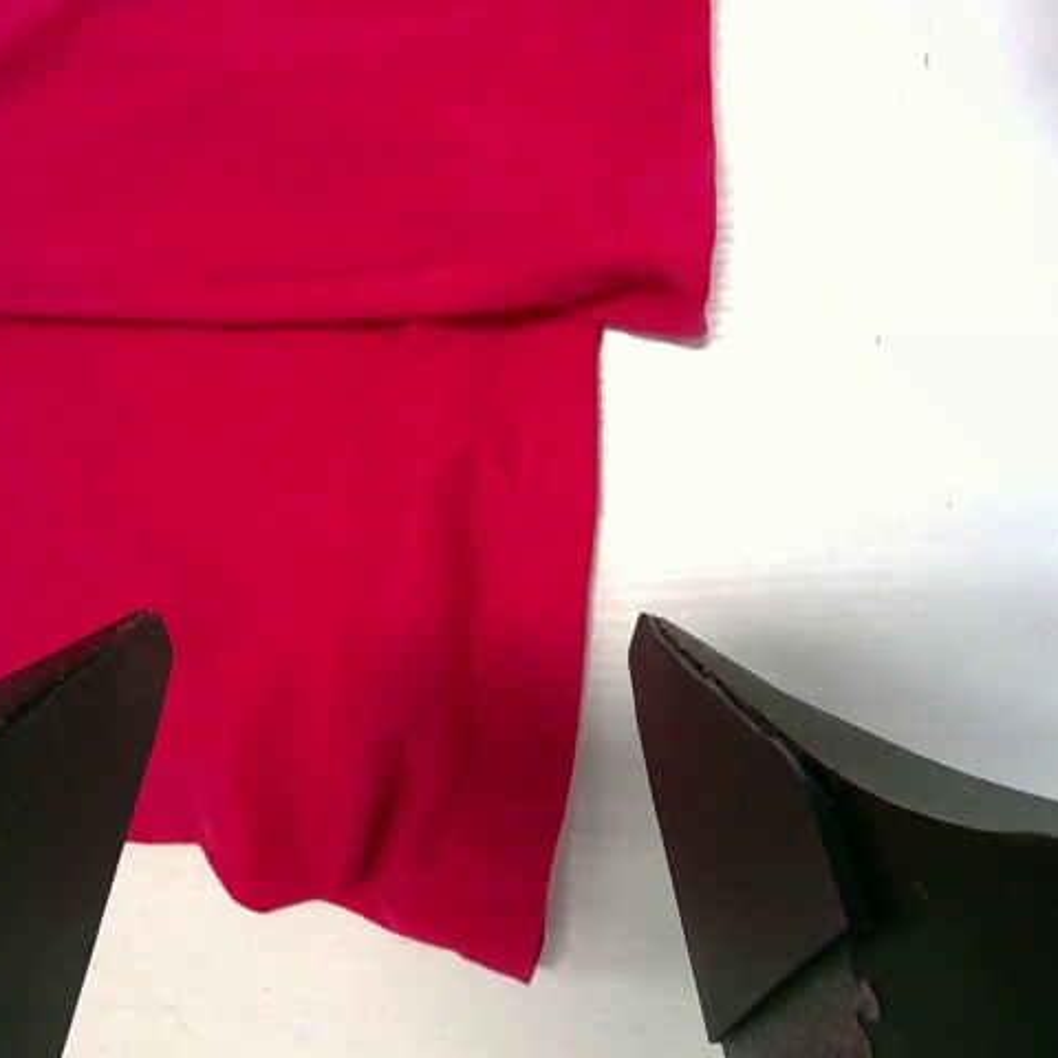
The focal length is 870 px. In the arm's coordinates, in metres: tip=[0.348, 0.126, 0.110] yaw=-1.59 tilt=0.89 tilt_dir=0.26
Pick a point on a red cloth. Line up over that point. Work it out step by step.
Red cloth: at (197, 314)
Going straight down, the gripper lands at: (524, 589)
Offset right in the picture ≈ -0.101 m
Offset up in the picture ≈ 0.080 m
Picture right, in the arm's axes = (cos(yaw), sin(yaw)) = (cos(-1.59), sin(-1.59)) = (-0.019, -1.000)
Picture up, in the arm's axes = (-sin(yaw), cos(yaw)) = (1.000, -0.019)
Move = offset right · picture right + offset up · picture up = -0.101 · (-0.019, -1.000) + 0.080 · (1.000, -0.019) = (0.082, 0.099) m
New position = tip + move = (0.348, 0.126) + (0.082, 0.099) = (0.430, 0.225) m
Distance to move = √(0.082² + 0.099²) = 0.129 m
Lined up before moving (within 0.02 m)? 0.129 ≥ 0.02, so no
